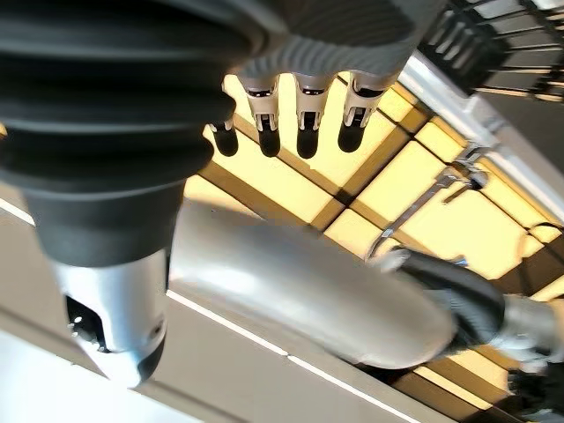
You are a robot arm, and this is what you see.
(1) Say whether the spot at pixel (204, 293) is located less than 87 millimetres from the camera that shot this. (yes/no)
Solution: No
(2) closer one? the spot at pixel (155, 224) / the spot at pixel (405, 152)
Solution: spot at pixel (155, 224)
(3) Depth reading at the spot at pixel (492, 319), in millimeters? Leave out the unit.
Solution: 217
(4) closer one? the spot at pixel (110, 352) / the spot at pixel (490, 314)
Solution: spot at pixel (110, 352)
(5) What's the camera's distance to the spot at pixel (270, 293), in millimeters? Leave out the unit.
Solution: 119
